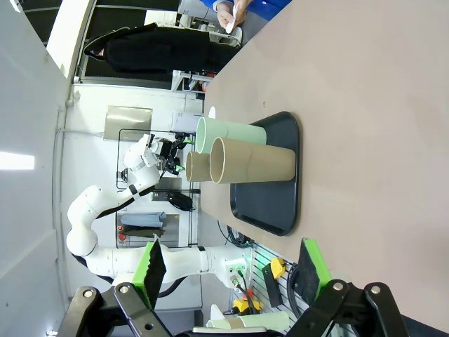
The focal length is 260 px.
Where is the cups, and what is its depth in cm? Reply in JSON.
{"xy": [246, 151], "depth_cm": 44.1}
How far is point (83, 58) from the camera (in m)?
3.667
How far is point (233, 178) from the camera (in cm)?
44.5
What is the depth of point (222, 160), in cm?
49.7
